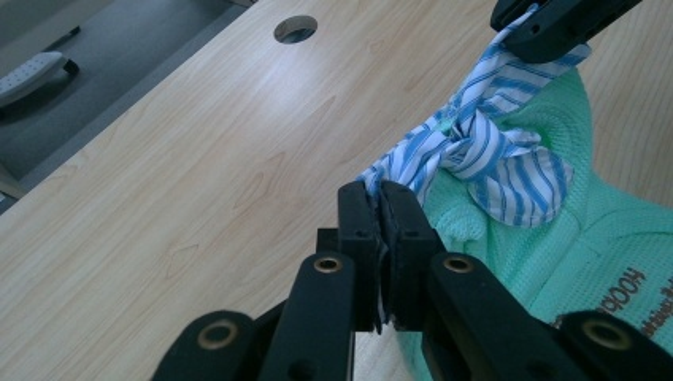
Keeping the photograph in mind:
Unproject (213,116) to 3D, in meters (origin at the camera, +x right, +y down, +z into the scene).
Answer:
(-0.116, -0.070, 0.324)

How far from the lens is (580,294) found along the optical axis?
0.18m

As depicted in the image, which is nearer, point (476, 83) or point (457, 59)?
point (476, 83)

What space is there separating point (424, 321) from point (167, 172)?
281 mm

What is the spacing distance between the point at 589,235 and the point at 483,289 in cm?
18.5

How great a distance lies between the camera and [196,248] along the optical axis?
255 mm

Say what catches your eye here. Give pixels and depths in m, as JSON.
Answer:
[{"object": "knot", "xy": [491, 159], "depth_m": 0.108}, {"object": "green garment", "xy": [586, 238], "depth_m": 0.199}]

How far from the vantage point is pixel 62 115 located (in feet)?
4.13

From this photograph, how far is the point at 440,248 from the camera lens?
76 mm

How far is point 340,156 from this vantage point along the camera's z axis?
0.901ft

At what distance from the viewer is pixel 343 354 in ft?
0.16

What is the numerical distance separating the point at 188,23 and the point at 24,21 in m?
0.60

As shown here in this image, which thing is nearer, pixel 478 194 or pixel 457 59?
pixel 478 194

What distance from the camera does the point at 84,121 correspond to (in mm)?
1215

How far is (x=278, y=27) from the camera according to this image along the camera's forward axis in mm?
381

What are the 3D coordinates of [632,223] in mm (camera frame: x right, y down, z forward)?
(173, 19, 200)

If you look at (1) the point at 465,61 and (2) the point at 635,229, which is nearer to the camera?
(2) the point at 635,229

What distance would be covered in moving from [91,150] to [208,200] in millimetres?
153
